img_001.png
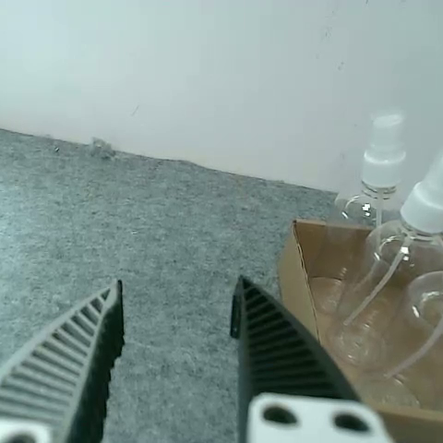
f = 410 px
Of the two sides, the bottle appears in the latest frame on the right.
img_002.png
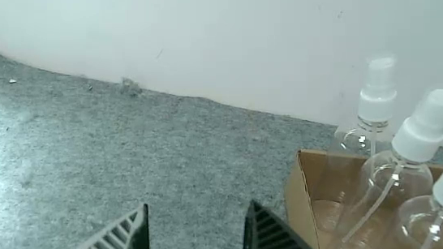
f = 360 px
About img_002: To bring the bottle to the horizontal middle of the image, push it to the left.
